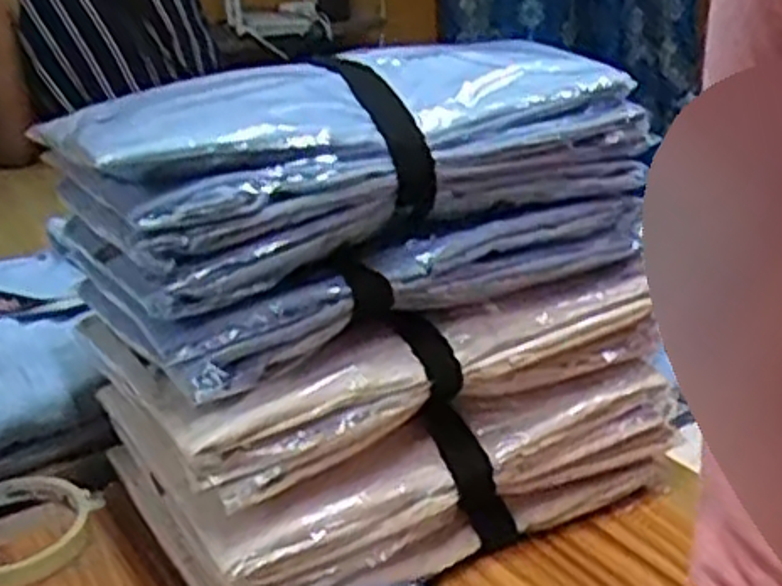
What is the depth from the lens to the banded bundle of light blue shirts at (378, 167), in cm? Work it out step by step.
Edges: (94, 233), (634, 78)
Actual size parallel to the image plane ≈ 28.7 cm
Apparent size = √((634 − 94)² + (233 − 78)²) = 562 px
Focal length ≈ 1000 px
Distance = focal length × actual size / apparent size = 1000 × 28.7 / 562 = 51.1 cm
